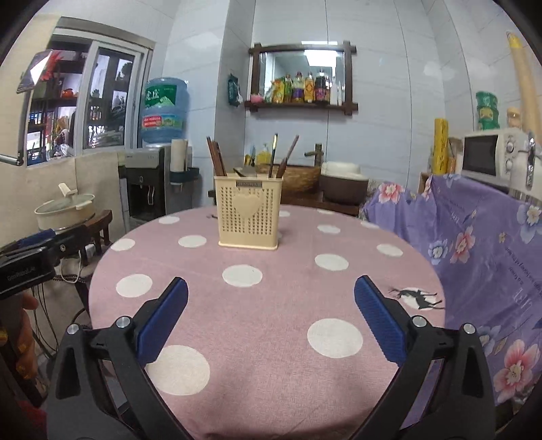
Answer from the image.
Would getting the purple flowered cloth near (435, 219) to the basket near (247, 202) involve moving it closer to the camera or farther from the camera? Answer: closer
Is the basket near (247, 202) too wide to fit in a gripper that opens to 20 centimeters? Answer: Nope
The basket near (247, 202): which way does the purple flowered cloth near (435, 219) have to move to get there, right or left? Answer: left
